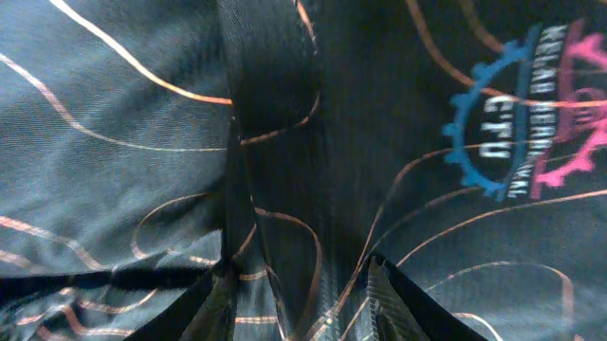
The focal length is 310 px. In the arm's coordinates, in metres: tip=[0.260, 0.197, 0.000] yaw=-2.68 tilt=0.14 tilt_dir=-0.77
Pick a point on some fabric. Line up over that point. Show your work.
Fabric: at (302, 169)
Where the gripper would land: (300, 282)
Gap right in the picture ≈ 0.000 m
Gap up in the picture ≈ 0.037 m
Picture right, in the arm's axes = (cos(yaw), sin(yaw)) = (cos(-2.68), sin(-2.68)) = (-0.895, -0.445)
Picture up, in the arm's axes = (-sin(yaw), cos(yaw)) = (0.445, -0.895)
Move = gap right × picture right + gap up × picture up = 0.000 × (-0.895, -0.445) + 0.037 × (0.445, -0.895) = (0.016, -0.033) m
Target = tip + move = (0.260, 0.197) + (0.016, -0.033) = (0.276, 0.164) m
Distance to move = √(0.016² + (-0.033)²) = 0.037 m
Lined up to begin with (within 0.02 m)? 0.037 ≥ 0.02, so no
